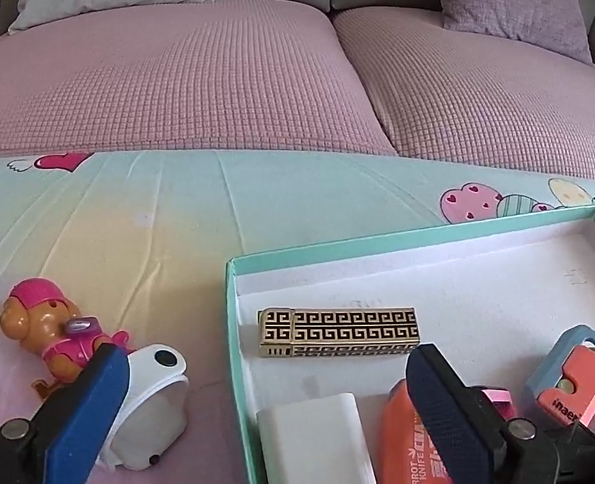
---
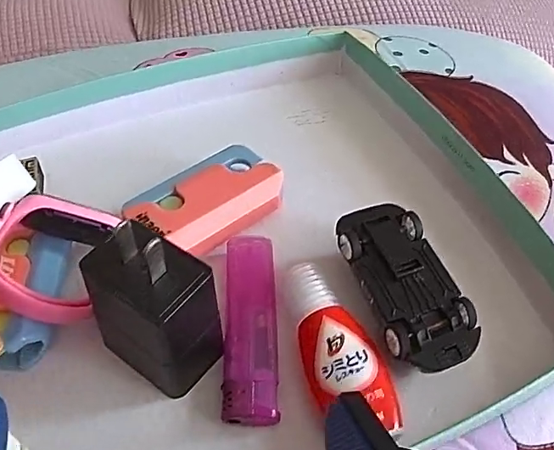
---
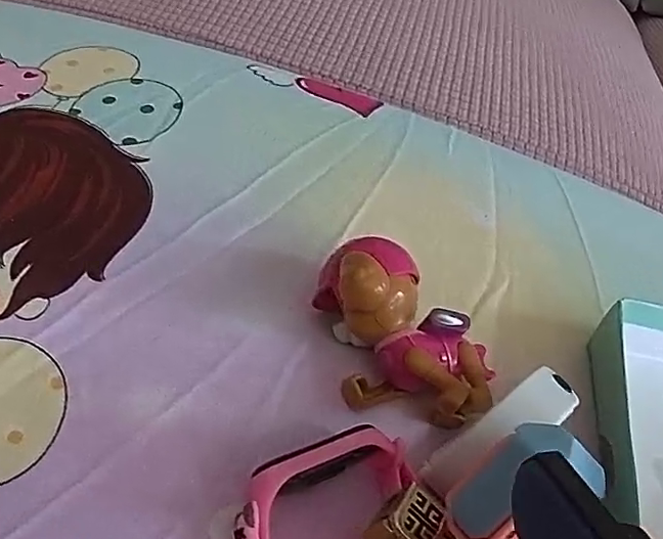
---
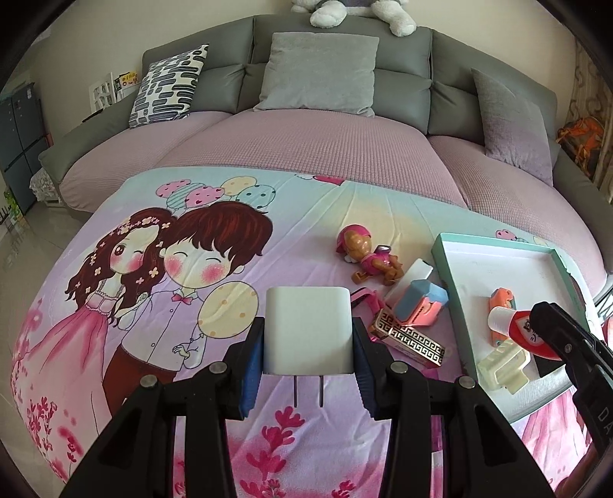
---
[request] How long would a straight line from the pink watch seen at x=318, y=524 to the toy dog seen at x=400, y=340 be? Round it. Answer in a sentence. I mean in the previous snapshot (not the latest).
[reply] A string stretched from the pink watch seen at x=318, y=524 to the toy dog seen at x=400, y=340 would measure 7 cm.
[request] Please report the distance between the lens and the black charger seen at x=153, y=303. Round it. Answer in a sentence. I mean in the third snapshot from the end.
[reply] Relative to the camera, the black charger seen at x=153, y=303 sits at a depth of 15 cm.
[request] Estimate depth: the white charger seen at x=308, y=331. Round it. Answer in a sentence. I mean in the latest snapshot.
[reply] The distance from the camera to the white charger seen at x=308, y=331 is 10 cm.
